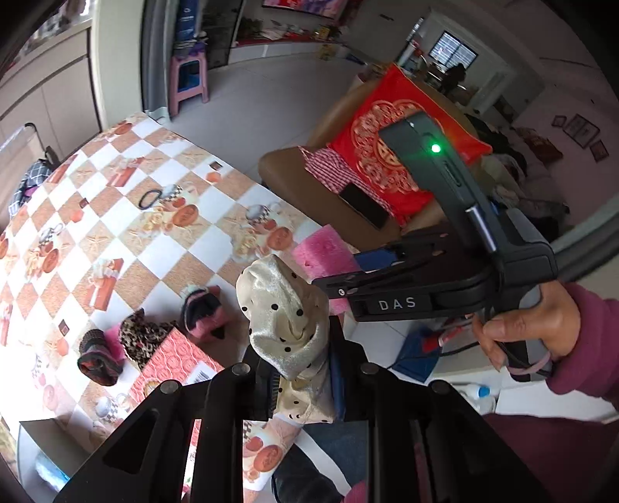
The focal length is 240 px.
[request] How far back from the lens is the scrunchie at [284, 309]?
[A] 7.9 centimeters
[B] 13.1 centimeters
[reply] [A]
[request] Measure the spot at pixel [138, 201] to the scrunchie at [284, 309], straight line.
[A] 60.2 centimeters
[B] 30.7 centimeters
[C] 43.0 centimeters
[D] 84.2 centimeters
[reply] [C]
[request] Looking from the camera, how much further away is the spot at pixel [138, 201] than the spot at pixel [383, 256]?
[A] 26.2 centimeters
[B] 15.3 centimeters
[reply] [B]
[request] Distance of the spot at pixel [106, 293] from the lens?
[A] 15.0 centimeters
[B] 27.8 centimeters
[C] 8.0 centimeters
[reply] [B]
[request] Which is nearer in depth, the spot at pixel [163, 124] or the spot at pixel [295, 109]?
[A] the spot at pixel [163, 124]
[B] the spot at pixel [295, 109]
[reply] [A]
